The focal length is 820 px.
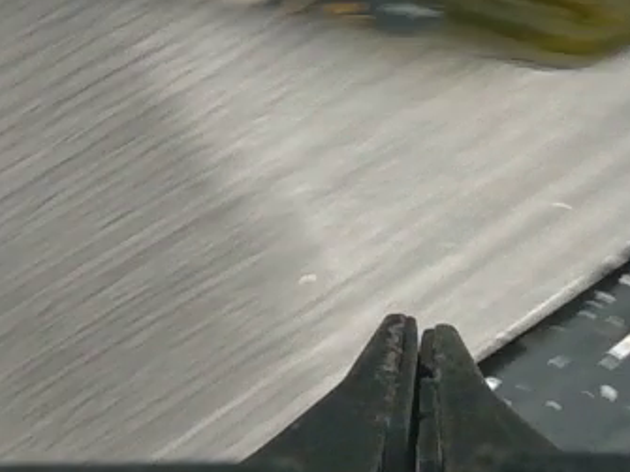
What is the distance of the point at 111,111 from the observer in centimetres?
20.0

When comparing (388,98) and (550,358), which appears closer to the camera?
(388,98)

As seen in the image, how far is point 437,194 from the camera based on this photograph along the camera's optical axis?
0.22 metres

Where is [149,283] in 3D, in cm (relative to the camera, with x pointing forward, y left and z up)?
(20.7, 4.0, -1.2)

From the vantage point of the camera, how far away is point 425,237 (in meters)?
0.22

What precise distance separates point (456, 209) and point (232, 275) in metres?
0.06

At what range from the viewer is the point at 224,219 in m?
0.21

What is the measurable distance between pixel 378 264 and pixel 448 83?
52mm

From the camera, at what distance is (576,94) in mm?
226

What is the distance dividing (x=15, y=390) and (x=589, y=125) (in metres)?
0.17

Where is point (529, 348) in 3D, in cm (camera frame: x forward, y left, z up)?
(23.3, -6.4, -3.3)

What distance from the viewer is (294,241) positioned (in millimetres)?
214

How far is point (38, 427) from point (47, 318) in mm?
27

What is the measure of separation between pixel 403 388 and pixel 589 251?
5.70 inches

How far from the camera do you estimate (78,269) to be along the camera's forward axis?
203 millimetres

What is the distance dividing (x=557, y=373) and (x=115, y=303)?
0.13 metres

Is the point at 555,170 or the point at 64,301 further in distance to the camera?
the point at 555,170

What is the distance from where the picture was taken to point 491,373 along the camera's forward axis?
0.23 m

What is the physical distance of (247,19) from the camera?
20.4cm

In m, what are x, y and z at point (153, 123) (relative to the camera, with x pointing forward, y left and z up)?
(0.202, 0.038, 0.027)

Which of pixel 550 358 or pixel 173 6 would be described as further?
pixel 550 358
